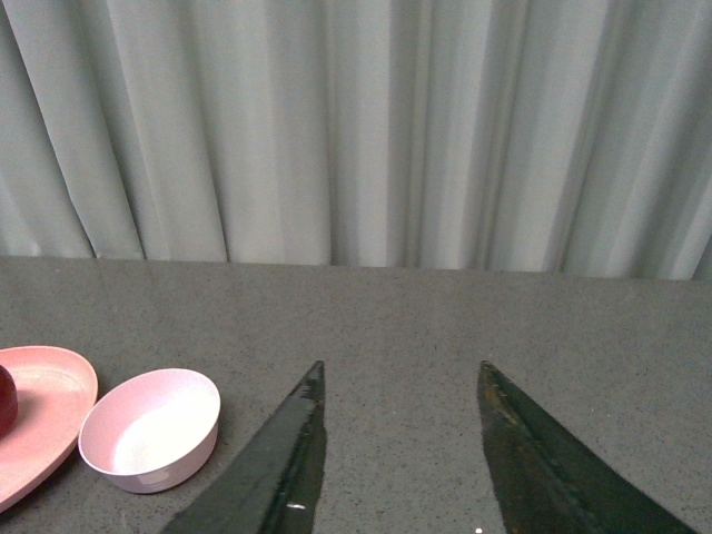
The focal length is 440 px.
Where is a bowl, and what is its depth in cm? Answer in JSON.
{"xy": [149, 434], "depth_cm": 42.7}
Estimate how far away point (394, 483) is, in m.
0.386
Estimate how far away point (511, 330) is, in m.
0.572
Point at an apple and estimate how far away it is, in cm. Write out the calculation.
Pixel: (8, 392)
Opposite edges: (8, 373), (8, 431)
Size in the image = 431 - 373 = 58 px
True size ≈ 5.6 cm
Depth = focal length * true size / size in the image = 440 * 5.6 / 58 = 42.5 cm
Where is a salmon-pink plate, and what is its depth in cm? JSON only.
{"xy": [56, 381], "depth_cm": 49.1}
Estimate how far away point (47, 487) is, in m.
0.388
